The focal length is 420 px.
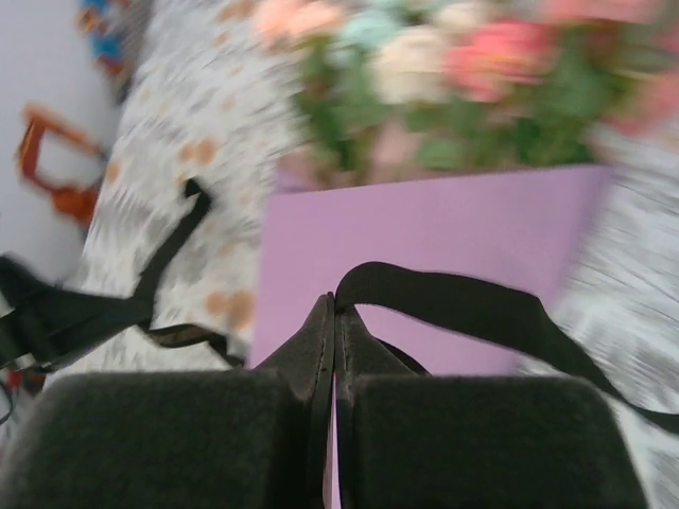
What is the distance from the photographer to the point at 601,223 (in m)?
0.306

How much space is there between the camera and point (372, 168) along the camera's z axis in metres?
0.399

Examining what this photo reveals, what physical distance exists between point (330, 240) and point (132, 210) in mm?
387

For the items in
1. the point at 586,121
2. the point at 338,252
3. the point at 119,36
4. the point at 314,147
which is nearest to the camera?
the point at 586,121

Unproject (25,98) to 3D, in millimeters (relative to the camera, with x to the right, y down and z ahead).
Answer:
(-473, -232, 619)

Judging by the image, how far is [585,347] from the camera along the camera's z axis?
29.8cm

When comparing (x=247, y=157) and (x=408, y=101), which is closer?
(x=408, y=101)

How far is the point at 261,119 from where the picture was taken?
50.6cm

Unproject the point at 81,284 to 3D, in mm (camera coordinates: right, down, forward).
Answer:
(-413, 51, 657)

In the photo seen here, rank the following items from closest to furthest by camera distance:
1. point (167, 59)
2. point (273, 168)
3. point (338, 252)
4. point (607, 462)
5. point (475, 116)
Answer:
point (607, 462), point (475, 116), point (338, 252), point (273, 168), point (167, 59)

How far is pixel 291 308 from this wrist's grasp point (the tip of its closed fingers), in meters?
0.236

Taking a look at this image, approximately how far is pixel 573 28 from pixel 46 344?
1.491ft

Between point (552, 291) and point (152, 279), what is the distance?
0.478m

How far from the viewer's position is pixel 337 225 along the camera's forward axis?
14.86 inches

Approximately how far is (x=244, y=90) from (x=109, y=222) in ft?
1.003

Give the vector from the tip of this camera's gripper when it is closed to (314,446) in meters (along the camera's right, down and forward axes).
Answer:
(-0.002, 0.007, -0.094)

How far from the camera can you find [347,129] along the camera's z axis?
15.48 inches

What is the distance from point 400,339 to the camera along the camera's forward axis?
33.8cm

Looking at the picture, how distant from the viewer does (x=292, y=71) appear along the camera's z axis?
19.37 inches

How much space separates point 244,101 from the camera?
527mm

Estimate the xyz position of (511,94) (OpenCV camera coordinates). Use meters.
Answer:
(0.126, -0.117, 0.307)

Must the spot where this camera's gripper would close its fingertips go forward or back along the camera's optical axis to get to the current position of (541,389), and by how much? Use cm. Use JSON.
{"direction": "back", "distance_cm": 11.6}

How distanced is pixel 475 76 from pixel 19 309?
39.4 centimetres

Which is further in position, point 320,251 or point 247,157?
point 247,157

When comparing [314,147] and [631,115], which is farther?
[314,147]

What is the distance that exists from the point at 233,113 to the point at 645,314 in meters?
0.481

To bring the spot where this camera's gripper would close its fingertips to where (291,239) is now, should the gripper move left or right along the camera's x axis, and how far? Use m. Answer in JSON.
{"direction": "left", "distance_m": 0.045}
